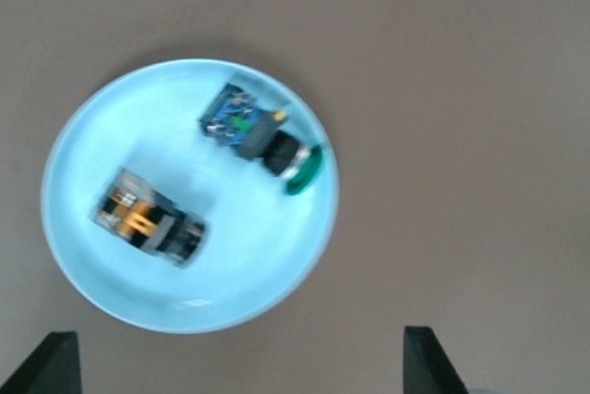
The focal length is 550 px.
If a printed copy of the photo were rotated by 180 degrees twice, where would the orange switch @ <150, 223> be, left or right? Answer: left
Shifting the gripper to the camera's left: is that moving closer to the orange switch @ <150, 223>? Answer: yes
